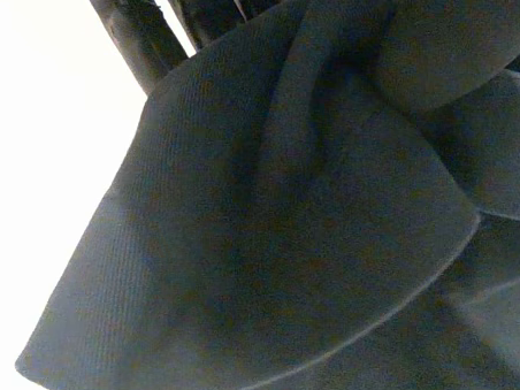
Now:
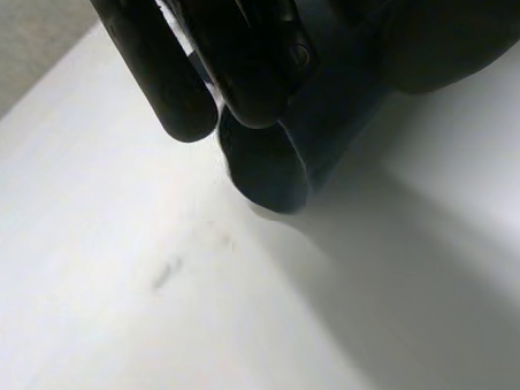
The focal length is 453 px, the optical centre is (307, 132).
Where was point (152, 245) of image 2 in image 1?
out of view
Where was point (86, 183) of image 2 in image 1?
out of view
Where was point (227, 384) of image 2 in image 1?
out of view
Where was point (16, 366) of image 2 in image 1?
out of view
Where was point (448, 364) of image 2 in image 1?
out of view
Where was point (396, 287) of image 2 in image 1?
out of view
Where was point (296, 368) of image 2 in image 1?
out of view
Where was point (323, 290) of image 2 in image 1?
out of view
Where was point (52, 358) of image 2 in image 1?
out of view
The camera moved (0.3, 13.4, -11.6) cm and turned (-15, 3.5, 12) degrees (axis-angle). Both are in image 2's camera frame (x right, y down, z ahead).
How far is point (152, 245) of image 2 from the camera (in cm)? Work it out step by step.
In image 1: out of view, so can't triangulate
Estimated depth ≈ 32.5 cm
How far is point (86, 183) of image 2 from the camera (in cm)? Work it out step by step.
In image 1: out of view, so can't triangulate
Estimated depth ≈ 43.4 cm
